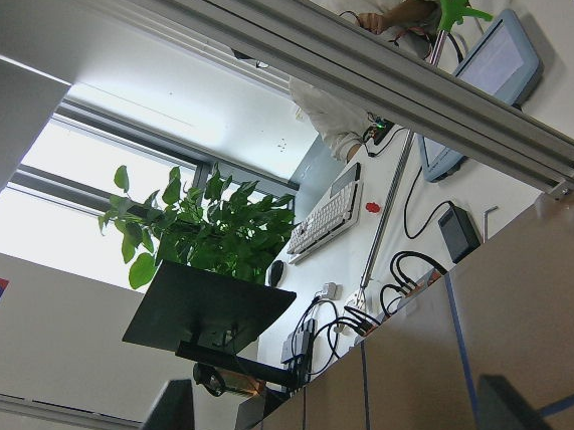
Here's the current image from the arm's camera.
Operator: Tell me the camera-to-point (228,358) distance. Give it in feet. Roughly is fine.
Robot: About 4 feet.
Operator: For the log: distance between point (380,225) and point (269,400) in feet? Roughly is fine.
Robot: 2 feet
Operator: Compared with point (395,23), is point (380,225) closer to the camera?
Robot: Yes
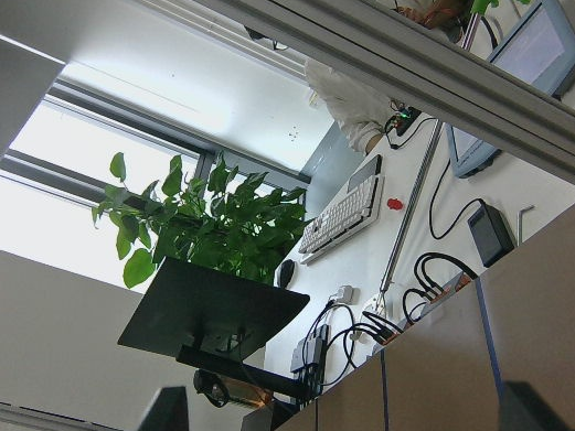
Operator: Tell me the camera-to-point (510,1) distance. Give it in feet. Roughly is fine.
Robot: About 3 feet.
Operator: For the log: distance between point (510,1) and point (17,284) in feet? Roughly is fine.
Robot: 8 feet
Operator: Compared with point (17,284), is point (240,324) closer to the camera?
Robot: Yes
